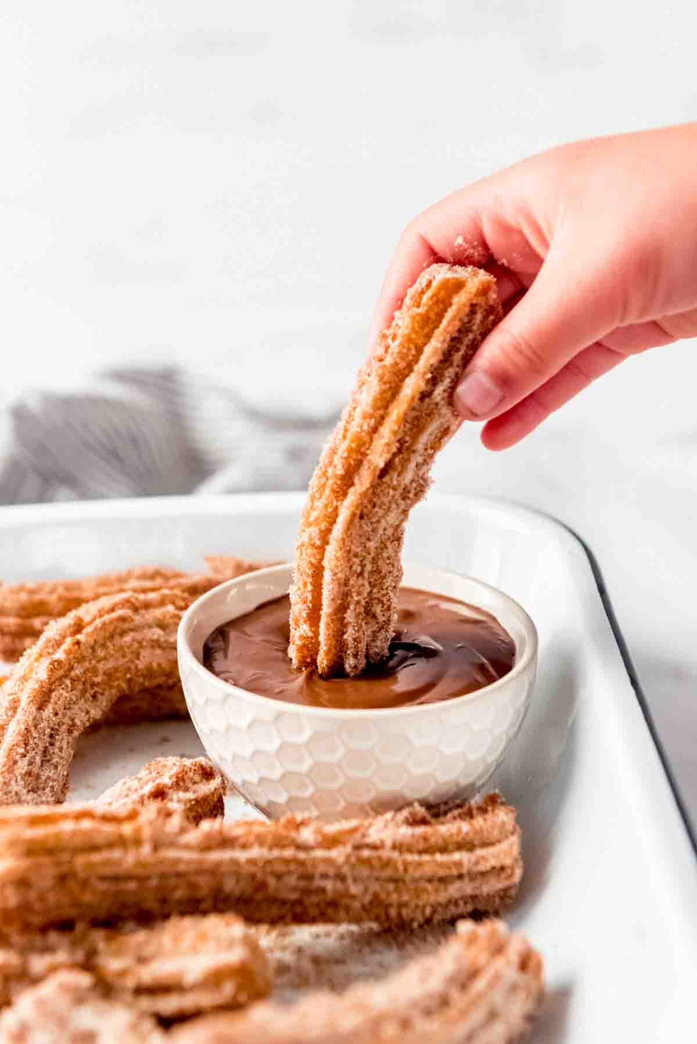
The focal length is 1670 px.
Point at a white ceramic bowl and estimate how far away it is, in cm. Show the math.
Location: (353, 737)
Edge pixels: (190, 712), (523, 718)
Apparent span = sqrt((523 - 190)^2 + (718 - 712)^2) = 333 px
Physical span ≈ 8.3 cm
Depth = focal length * physical span / apparent span = 1670 * 8.3 / 333 = 41.6 cm
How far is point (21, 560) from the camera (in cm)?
58.8
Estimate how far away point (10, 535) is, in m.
0.588
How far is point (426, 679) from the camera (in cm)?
43.1
